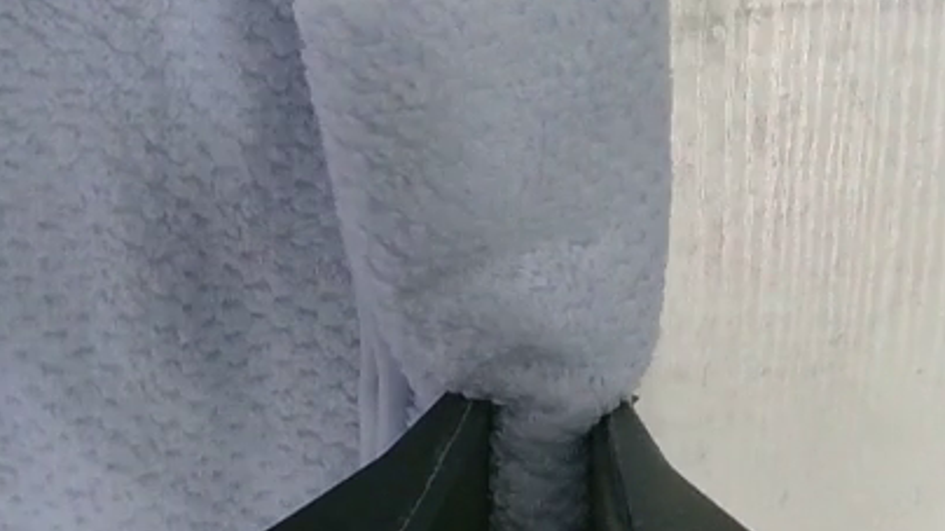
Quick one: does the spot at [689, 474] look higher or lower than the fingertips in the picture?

lower

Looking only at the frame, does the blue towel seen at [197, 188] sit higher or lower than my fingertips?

higher

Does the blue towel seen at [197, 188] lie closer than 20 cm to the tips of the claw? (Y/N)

Y

